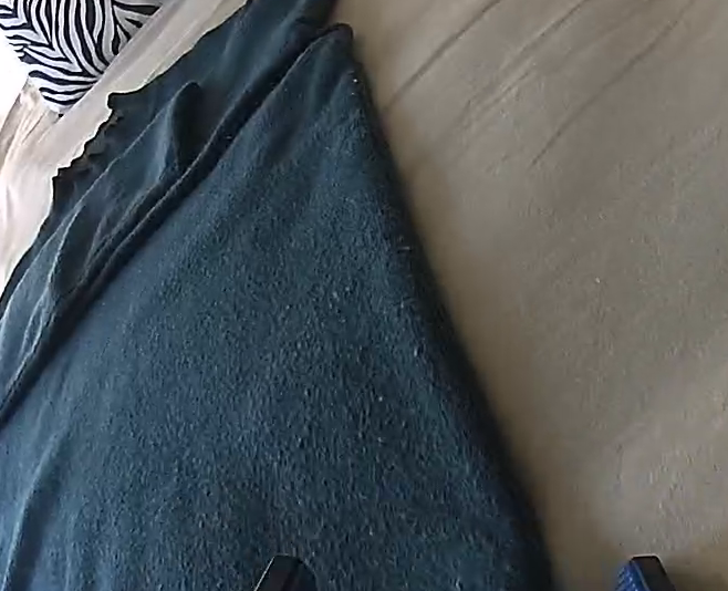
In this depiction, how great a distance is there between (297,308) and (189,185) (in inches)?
6.65

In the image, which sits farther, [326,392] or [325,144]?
[325,144]

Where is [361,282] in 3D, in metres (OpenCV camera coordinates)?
(-0.001, -0.004, 0.219)

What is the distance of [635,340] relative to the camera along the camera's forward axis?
14.7cm

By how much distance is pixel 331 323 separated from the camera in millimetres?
222

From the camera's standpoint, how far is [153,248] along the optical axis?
37.7cm

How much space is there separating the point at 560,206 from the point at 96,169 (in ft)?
1.560

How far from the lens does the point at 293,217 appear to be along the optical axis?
0.276 m

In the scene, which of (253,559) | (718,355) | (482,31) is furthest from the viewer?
(482,31)

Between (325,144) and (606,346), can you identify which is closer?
(606,346)

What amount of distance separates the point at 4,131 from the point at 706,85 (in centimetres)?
168.2

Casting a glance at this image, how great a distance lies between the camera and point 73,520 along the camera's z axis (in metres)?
0.311

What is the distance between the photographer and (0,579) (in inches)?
14.90

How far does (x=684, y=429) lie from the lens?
0.421 feet

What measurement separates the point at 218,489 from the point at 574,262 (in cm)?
14.4

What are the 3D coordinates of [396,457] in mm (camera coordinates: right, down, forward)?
(8, 42, 176)

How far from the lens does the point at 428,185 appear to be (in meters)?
0.224

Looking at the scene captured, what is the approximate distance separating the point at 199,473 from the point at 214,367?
0.043 m

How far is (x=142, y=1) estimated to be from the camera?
2.969 ft

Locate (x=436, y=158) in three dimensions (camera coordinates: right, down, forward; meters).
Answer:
(0.023, -0.046, 0.228)

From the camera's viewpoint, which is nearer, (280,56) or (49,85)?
(280,56)

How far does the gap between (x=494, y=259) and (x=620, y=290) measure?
0.138 ft

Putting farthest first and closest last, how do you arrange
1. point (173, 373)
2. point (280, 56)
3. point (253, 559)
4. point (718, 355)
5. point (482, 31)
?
point (280, 56) > point (173, 373) > point (482, 31) > point (253, 559) > point (718, 355)
